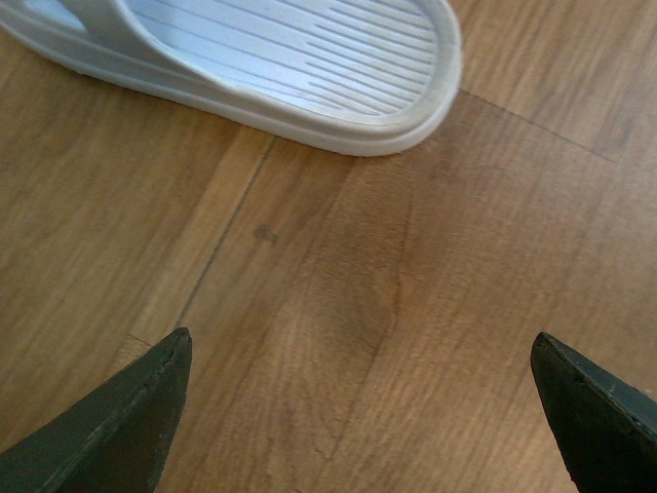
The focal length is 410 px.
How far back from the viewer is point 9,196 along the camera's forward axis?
18.8 cm

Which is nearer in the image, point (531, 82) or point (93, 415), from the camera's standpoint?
point (93, 415)

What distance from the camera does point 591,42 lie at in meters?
0.20

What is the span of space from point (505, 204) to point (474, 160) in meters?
0.03

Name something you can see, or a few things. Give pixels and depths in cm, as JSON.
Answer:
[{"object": "pale blue slide", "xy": [309, 62], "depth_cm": 18.7}]

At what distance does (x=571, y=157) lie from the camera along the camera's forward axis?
0.20 metres

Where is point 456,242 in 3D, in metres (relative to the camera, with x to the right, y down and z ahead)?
(0.059, -0.004, 0.189)

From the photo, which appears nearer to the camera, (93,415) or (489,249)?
(93,415)

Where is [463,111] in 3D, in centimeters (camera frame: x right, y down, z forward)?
(6.6, -6.8, 19.8)

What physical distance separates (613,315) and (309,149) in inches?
6.40

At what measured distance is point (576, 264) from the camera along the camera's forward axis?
0.629 feet

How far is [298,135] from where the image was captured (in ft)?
0.61

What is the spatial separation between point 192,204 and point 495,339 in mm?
151

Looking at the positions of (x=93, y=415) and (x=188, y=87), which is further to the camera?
(x=188, y=87)

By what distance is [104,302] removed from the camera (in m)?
0.18

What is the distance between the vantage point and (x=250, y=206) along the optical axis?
0.19m

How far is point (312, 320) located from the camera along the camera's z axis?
18.1cm

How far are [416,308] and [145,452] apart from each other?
130 mm
